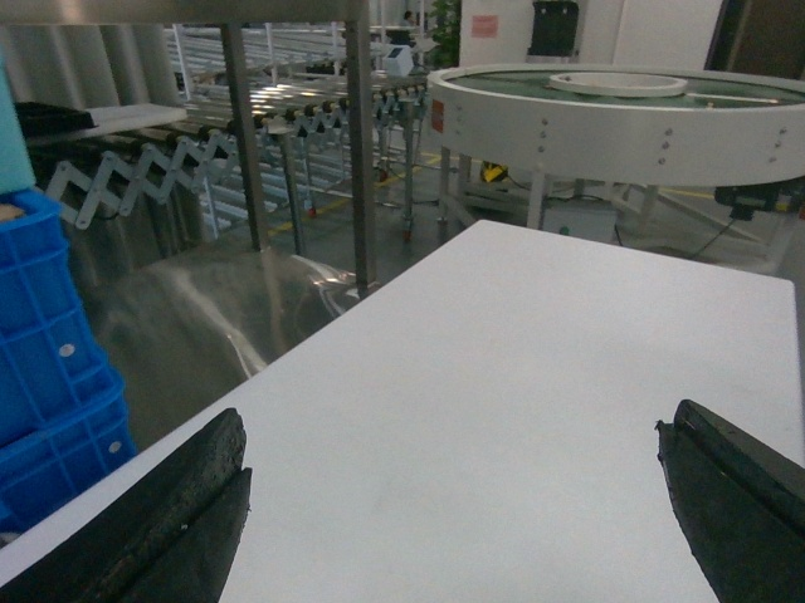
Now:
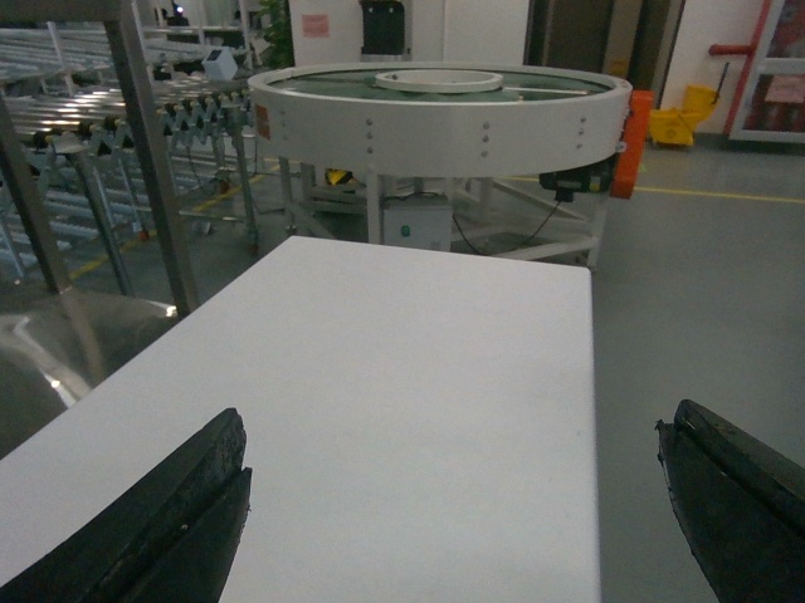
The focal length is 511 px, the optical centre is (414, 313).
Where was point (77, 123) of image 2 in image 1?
[283, 109]
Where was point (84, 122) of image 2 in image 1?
[290, 108]
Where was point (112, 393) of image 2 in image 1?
[345, 328]
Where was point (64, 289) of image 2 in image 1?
[265, 248]
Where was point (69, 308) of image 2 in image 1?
[267, 265]
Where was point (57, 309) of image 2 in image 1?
[254, 264]
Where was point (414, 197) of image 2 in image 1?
[576, 200]
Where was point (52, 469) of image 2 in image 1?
[309, 376]
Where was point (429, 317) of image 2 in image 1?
[621, 305]
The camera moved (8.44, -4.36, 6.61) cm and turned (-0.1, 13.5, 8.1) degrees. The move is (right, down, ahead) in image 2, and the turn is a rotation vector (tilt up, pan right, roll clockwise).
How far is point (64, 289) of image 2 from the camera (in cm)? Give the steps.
Same point in image 1: (265, 248)
Lens distortion: small
Corrected for the turn = (265, 248) rotated by (0.1, -13.5, -8.1) degrees = (113, 273)
Disparity in x = 113 − 64 = 49 px
Pixels from centre = 113 − 414 = -301 px
Depth = (focal length × move right − pixels from centre × move ahead) ÷ disparity = (511 × 8.44 − (-301) × 6.61) ÷ 49 = (4312.84 − (-1989.61)) ÷ 49 = 6302.45 ÷ 49 = 128.6 cm
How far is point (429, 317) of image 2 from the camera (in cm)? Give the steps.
Same point in image 1: (621, 305)
Lens distortion: small
Corrected for the turn = (621, 305) rotated by (0.1, -13.5, -8.1) degrees = (488, 286)
Disparity in x = 488 − 429 = 59 px
Pixels from centre = 488 − 414 = 74 px
Depth = (focal length × move right − pixels from centre × move ahead) ÷ disparity = (511 × 8.44 − 74 × 6.61) ÷ 59 = (4312.84 − 489.14) ÷ 59 = 3823.7 ÷ 59 = 64.8 cm
